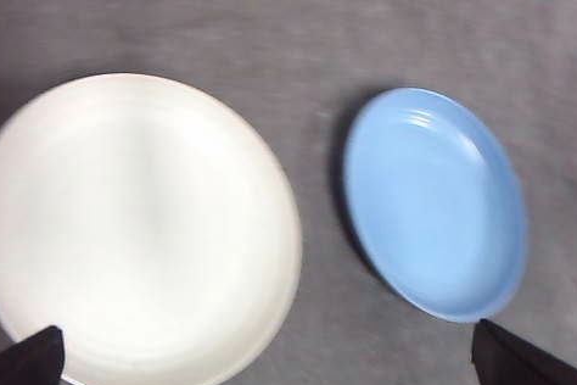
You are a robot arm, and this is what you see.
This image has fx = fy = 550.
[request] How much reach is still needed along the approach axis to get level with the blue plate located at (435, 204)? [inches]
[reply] around 13.9in
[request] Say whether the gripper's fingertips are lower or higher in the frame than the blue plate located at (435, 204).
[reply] lower
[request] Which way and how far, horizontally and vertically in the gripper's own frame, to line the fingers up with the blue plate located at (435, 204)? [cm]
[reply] right: 14.4cm; down: 9.9cm
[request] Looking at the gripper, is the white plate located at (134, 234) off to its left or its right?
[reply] left
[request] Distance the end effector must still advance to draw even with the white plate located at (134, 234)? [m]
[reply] around 0.222m
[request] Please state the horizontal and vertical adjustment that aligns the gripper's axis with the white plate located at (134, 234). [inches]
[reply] left: 3.5in; down: 2.8in
